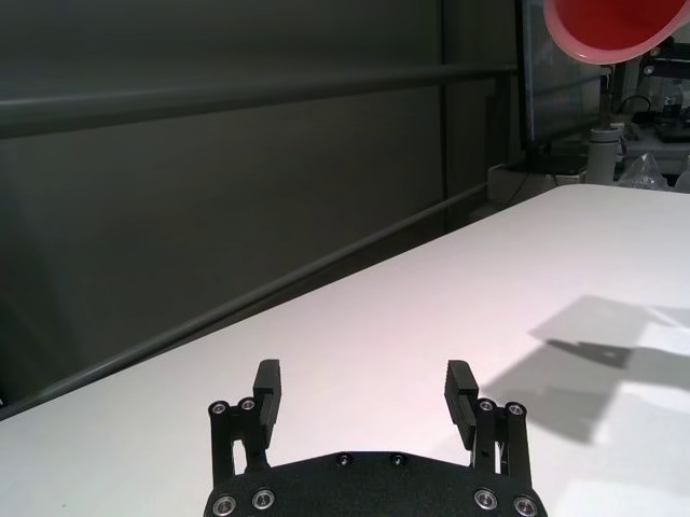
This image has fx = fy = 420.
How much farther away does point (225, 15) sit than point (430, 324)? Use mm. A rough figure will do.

446

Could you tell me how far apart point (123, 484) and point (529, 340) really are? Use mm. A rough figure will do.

321

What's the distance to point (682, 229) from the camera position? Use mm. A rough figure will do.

553

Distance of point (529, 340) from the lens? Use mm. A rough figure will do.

360

